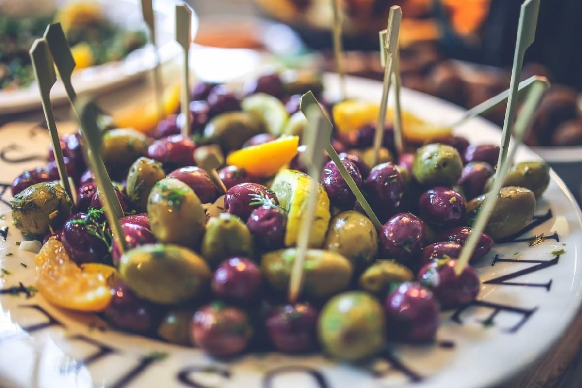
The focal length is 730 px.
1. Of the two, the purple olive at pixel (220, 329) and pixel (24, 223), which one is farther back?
Pixel (24, 223).
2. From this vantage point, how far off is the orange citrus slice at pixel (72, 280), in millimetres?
Around 233 millimetres.
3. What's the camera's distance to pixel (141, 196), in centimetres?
Around 26 centimetres.
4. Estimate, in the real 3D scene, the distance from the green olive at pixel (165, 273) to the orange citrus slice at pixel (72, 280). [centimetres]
Around 4 centimetres.
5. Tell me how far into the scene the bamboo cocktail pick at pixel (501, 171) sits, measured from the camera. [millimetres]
Around 218 millimetres.
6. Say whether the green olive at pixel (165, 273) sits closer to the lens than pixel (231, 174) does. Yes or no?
Yes.
